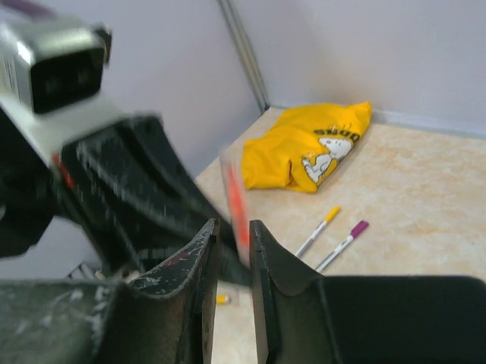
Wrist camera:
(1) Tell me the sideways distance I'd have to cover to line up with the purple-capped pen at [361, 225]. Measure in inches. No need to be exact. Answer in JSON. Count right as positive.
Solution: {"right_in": 9}
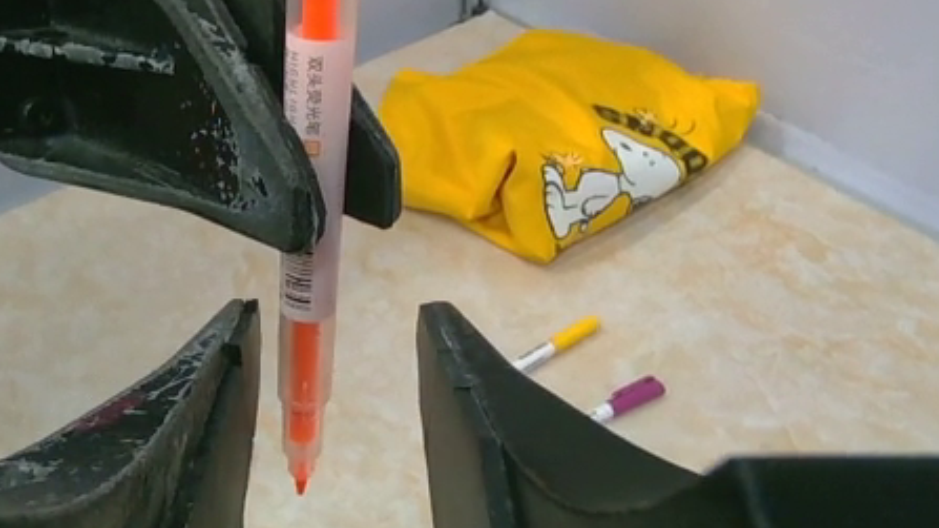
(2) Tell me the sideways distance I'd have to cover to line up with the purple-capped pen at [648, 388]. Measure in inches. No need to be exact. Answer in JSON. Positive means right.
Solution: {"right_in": 8}
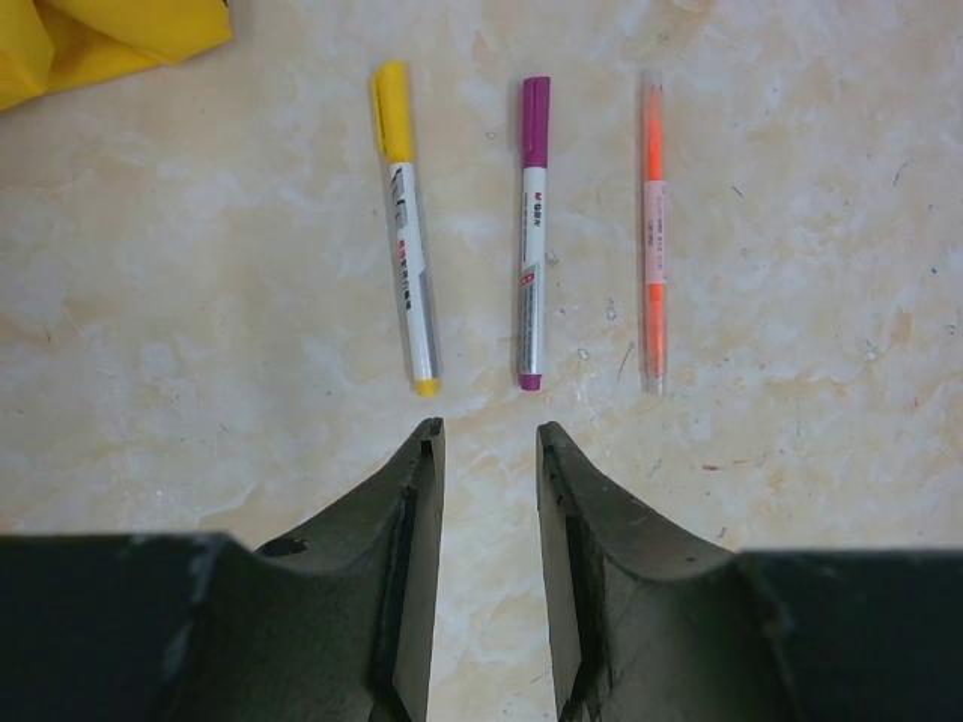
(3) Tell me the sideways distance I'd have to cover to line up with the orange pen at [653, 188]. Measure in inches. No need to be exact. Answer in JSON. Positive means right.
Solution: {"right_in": 3}
